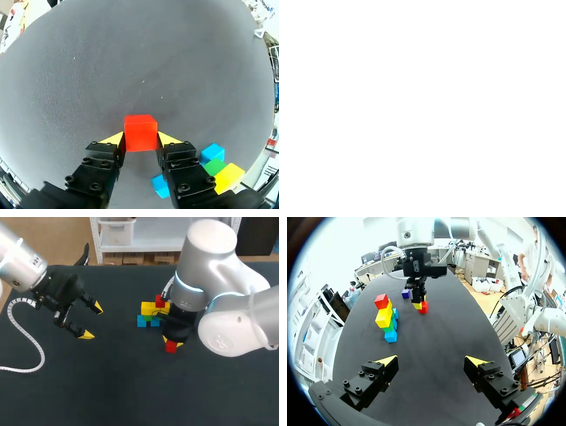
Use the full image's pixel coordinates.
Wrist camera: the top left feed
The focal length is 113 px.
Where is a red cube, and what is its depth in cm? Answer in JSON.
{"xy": [140, 133], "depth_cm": 9.7}
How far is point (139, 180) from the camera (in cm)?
13.3
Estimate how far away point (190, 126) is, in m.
0.144
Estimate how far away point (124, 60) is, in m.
0.128
